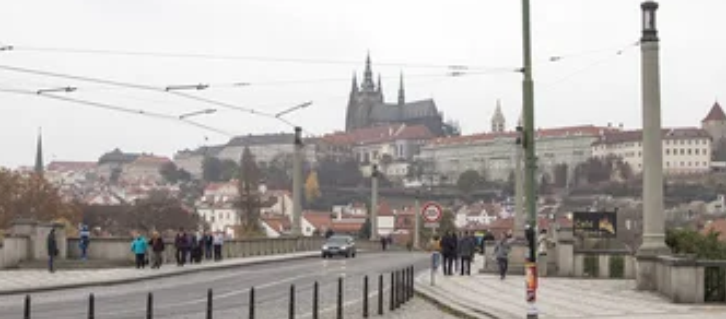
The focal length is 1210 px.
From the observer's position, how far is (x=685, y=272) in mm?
26891

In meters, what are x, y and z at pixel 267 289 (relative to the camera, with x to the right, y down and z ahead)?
(-2.67, 3.66, 34.15)

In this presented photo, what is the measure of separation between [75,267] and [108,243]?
17.9 ft

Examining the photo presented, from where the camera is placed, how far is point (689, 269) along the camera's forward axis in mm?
26844

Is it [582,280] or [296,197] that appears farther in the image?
[296,197]

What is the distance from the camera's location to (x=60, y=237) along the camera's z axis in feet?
156

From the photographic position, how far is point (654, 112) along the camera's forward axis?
98.8ft

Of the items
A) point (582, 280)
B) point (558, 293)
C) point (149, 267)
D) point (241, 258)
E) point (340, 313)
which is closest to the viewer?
point (340, 313)

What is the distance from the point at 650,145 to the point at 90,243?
2763cm

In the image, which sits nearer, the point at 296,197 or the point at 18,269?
the point at 18,269

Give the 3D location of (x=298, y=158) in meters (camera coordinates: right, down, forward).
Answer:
(-3.12, -0.05, 58.72)

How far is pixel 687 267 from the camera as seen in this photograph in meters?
26.9

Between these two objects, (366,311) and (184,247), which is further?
(184,247)

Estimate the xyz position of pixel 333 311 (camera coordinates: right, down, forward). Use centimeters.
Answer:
(-63, 324, 2590)

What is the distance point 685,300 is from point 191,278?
19.7m

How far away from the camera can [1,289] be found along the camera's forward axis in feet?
103

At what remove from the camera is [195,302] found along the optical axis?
2801cm

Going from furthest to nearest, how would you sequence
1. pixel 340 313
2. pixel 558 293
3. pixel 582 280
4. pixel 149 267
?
pixel 149 267, pixel 582 280, pixel 558 293, pixel 340 313

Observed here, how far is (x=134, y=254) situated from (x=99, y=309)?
79.3 feet

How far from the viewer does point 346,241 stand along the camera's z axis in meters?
68.2

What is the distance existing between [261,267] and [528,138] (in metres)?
27.0

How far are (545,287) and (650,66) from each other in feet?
24.1

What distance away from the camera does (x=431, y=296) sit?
30.7 m
